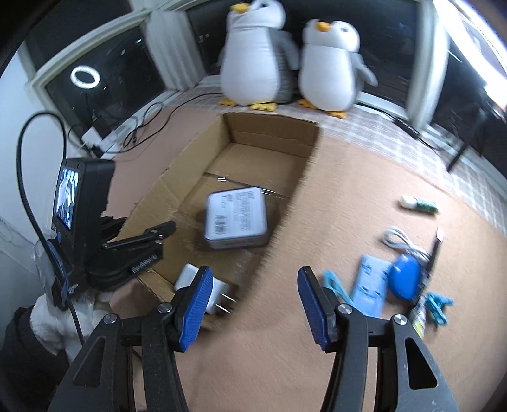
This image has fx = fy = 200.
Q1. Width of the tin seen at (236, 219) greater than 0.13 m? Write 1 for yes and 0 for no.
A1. 0

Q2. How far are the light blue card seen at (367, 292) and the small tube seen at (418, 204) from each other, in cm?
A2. ~14.4 cm

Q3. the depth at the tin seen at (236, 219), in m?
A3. ~0.213 m

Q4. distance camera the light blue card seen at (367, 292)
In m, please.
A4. ~0.172 m

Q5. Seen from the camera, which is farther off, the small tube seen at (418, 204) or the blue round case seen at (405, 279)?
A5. the small tube

